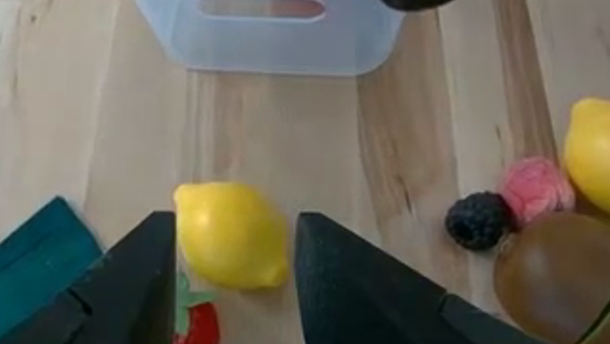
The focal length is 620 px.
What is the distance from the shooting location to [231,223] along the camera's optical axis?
262 millimetres

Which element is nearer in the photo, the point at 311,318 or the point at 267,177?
the point at 311,318

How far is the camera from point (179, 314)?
266 mm

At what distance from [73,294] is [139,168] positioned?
0.25 metres

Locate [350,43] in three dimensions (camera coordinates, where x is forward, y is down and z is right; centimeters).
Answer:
(30.1, -6.1, 2.0)

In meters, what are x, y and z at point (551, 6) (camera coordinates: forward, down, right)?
(0.343, -0.086, 0.125)

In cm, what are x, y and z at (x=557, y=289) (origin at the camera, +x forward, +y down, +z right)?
(24.6, 4.2, 8.9)

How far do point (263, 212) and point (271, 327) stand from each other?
5.1 cm

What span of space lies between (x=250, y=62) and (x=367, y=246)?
23.9 cm

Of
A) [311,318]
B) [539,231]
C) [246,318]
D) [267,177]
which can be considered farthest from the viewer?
[267,177]

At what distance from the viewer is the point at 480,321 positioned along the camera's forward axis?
74 mm

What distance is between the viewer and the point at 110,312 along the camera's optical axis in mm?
67

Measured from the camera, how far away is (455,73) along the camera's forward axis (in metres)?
0.33

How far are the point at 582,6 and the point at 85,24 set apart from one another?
0.879 ft

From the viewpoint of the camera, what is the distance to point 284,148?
312 mm

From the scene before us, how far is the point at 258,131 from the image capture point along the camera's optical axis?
1.038 feet

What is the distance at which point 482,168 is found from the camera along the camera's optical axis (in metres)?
0.31

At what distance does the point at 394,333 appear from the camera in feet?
0.24

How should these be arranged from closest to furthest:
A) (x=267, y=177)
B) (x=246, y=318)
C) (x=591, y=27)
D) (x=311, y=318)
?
(x=311, y=318), (x=246, y=318), (x=267, y=177), (x=591, y=27)

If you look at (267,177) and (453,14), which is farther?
(453,14)

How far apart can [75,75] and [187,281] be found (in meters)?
0.14

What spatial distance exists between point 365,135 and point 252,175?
5.9 centimetres
